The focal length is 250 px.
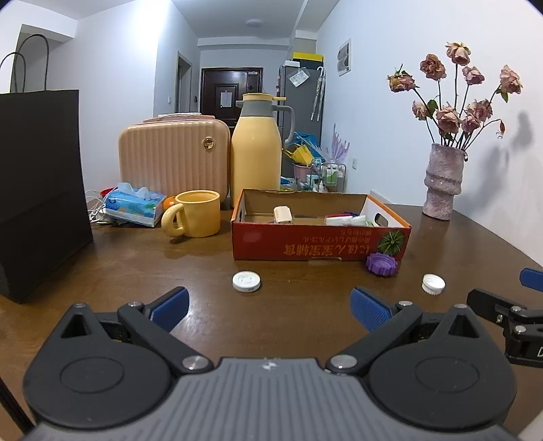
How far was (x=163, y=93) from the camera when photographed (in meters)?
2.581

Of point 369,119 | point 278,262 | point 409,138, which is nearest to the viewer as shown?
point 278,262

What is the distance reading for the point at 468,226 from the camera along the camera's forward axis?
25.88 inches

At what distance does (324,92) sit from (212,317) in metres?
3.165

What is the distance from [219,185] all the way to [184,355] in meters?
0.604

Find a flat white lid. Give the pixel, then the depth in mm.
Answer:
(246, 282), 359 mm

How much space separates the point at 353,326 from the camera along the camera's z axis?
0.289 m

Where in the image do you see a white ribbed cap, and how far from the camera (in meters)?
(433, 284), 0.344 meters

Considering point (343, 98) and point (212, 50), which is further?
point (212, 50)

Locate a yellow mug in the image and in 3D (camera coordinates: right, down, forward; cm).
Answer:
[195, 218], at (-14.9, -1.6, 49.0)

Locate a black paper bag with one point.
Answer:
[37,183]

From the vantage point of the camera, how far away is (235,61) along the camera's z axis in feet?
13.241

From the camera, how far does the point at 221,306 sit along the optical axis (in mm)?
318

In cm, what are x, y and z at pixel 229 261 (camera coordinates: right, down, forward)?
(-7.0, 6.0, 43.0)

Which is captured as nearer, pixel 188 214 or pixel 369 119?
pixel 188 214

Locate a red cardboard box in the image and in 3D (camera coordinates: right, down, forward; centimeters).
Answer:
(319,243), at (8.2, 2.8, 42.2)

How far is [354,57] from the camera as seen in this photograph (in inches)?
70.35

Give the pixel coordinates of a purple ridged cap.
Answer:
[382, 264]

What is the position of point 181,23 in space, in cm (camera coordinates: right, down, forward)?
(-129.1, -294.8, 263.0)

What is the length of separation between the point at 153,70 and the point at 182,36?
1.247 m

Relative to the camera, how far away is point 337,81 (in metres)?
2.293

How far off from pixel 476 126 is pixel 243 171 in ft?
2.244

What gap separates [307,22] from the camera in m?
2.685
